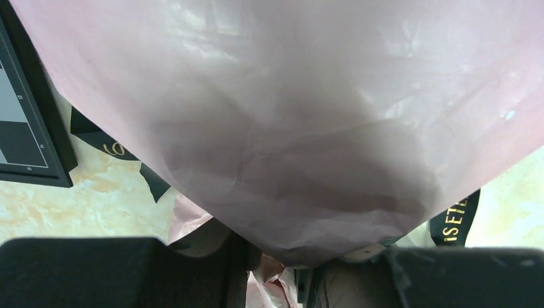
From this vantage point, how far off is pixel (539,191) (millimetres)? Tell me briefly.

In camera coordinates, pixel (539,191) has a depth of 168 millimetres.

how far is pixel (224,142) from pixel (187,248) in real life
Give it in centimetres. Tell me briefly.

As the crow flies, pixel (187,248) to pixel (224,142) is 2.8 centimetres.

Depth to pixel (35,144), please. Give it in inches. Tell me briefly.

Measured from the camera, pixel (35,144) is 8.0 inches away.

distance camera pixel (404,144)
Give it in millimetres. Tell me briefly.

Along the camera's viewing axis, pixel (404,144) is 60 millimetres out.

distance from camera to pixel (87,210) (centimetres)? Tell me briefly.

From the viewpoint of this photo, pixel (87,210) is 25.7 centimetres away.

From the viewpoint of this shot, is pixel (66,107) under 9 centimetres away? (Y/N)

N

